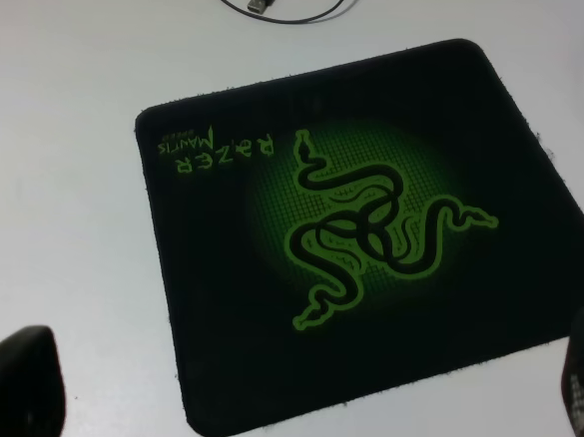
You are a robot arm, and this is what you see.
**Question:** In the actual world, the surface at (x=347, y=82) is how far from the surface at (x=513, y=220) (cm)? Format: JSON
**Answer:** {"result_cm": 16.3}

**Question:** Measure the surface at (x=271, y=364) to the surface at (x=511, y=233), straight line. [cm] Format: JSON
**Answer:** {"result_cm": 17.8}

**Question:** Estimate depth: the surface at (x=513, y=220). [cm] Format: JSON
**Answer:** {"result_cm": 40.4}

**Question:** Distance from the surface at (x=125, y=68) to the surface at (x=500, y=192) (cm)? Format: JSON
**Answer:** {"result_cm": 30.0}

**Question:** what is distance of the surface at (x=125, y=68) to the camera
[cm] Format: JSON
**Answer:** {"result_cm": 48.2}

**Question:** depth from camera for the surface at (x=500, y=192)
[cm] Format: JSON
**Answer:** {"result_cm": 41.5}

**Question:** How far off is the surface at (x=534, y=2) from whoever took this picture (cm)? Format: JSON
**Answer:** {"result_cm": 51.4}

